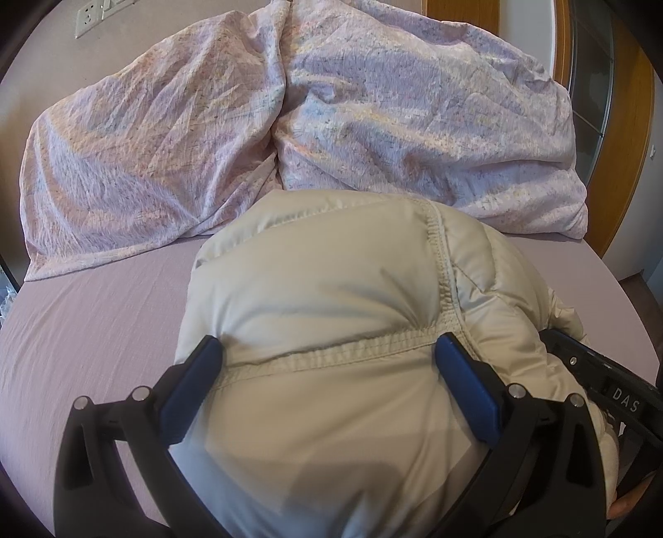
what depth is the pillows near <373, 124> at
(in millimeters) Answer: 247 mm
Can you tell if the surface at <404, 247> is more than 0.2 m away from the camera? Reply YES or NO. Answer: NO
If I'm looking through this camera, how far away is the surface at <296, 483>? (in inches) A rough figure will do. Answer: 3 in
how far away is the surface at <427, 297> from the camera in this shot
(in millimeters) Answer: 112 mm
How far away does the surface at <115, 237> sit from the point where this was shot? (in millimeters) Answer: 255 mm
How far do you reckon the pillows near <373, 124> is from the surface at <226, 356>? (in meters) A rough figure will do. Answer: 0.26 m
